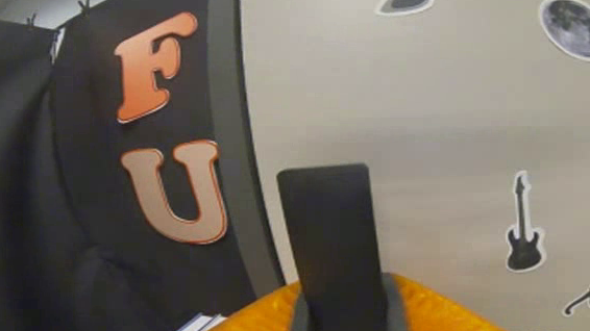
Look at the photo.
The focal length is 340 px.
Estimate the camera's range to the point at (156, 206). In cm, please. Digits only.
89.7
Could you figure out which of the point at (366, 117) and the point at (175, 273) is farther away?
point at (175, 273)
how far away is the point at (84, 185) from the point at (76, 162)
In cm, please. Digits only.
8.9
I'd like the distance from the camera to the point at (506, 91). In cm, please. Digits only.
13.9
